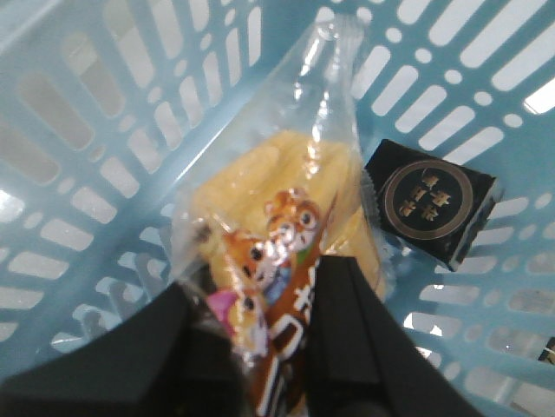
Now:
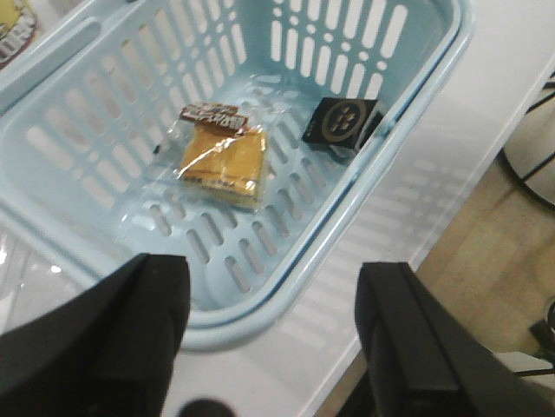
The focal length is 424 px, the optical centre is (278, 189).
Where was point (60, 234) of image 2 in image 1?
out of view
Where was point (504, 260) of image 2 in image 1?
hidden
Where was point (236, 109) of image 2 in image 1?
hidden
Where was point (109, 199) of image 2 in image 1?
[16, 315]
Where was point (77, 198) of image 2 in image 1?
out of view
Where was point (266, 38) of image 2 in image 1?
[299, 32]
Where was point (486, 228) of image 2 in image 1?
hidden
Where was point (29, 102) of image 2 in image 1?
out of view
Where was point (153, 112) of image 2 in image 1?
[98, 176]
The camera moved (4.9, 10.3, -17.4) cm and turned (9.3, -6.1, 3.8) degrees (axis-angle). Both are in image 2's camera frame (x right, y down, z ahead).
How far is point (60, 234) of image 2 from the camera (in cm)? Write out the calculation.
Same point in image 1: out of view, so can't triangulate
Depth by eye ~ 22.3 cm
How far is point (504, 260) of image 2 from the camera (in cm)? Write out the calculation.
Same point in image 1: hidden, so can't triangulate
Depth by eye ~ 119.7 cm
